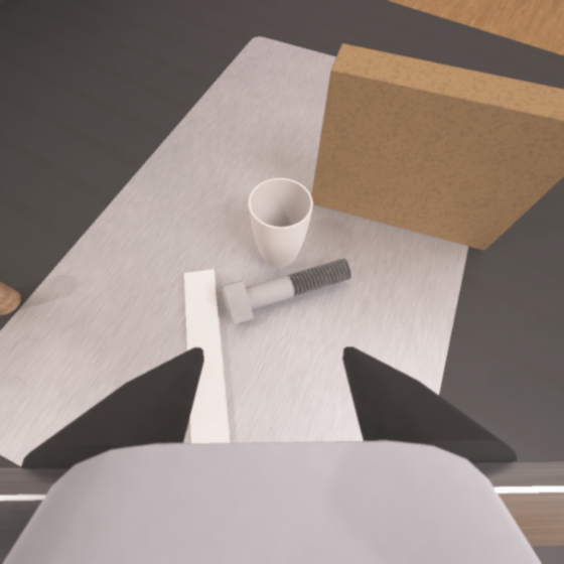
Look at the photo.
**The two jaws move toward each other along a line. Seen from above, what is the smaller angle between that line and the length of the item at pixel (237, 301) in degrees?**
Approximately 19 deg.

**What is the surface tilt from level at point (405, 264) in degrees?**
Approximately 0 deg.

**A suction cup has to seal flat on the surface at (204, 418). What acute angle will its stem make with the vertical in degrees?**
Approximately 0 deg.

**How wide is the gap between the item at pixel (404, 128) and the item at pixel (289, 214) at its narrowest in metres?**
Approximately 0.042 m.

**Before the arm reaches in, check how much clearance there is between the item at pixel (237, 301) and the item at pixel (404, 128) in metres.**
Approximately 0.064 m.

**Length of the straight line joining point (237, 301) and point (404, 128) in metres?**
Approximately 0.176 m.

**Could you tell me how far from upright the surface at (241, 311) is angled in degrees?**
Approximately 30 deg.

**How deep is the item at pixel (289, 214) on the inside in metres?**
Approximately 0.069 m.

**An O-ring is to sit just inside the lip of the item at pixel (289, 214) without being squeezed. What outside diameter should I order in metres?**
Approximately 0.046 m.

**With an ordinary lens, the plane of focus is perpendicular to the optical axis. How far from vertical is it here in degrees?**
Approximately 63 deg.

